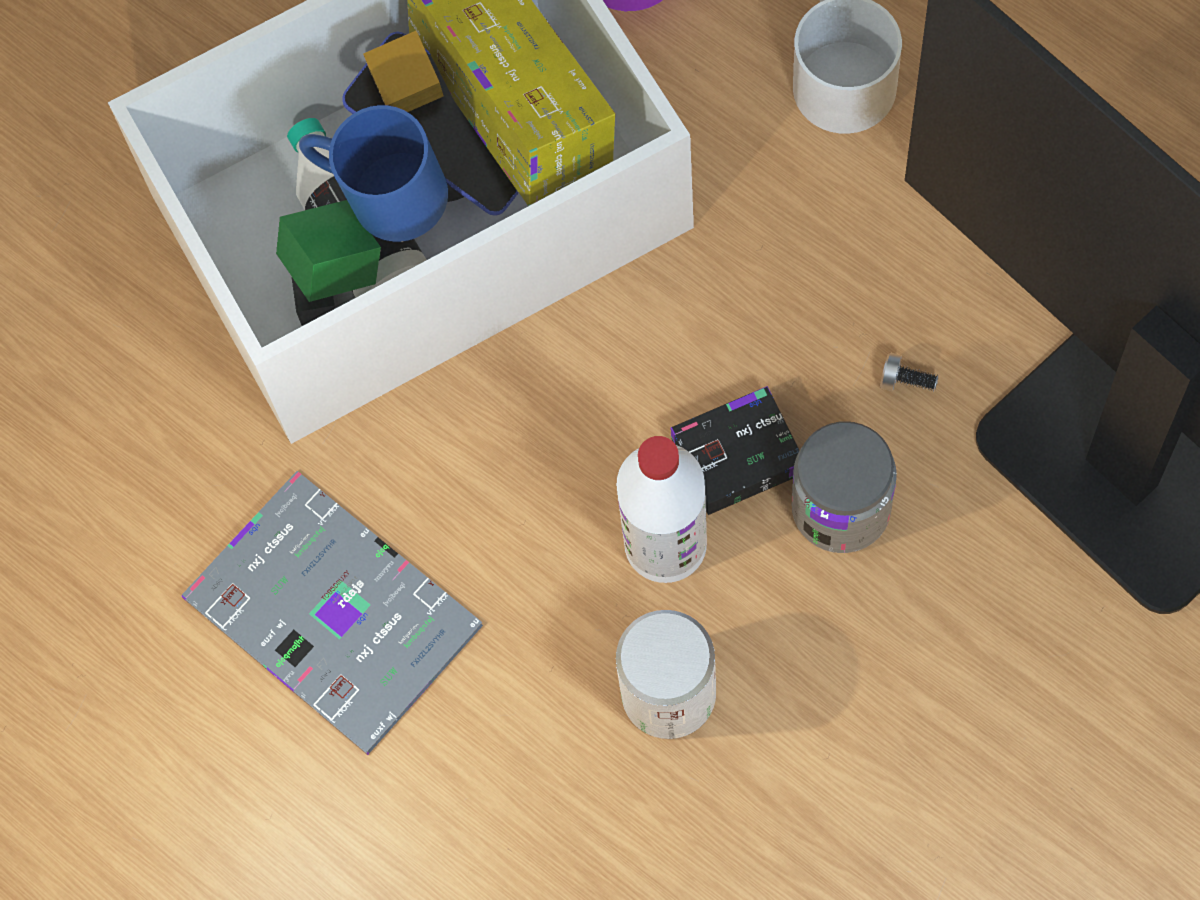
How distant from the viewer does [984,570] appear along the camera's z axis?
6.930 ft

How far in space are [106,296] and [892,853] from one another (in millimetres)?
796

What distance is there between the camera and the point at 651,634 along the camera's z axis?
1993 mm

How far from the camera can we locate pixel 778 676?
2.091 metres

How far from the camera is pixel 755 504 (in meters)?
2.141

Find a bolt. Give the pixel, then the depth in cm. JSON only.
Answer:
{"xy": [904, 375], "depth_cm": 215.2}

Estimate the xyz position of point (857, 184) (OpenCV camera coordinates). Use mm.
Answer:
(216, -222, 2234)

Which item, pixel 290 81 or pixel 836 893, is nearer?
pixel 836 893

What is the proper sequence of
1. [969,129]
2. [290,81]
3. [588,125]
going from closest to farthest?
[969,129]
[588,125]
[290,81]

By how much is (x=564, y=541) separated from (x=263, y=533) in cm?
24.2

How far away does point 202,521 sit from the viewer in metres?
2.159

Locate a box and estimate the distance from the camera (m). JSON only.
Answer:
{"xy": [518, 90], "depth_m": 2.072}

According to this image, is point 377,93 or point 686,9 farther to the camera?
point 686,9

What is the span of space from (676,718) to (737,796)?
91 millimetres

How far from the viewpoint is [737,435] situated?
2132 millimetres

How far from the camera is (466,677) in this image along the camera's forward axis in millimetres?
2103

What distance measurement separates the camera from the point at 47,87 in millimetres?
2304

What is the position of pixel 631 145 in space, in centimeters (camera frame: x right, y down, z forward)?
(2.6, -25.5, 223.8)

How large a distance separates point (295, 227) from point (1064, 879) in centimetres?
78.2
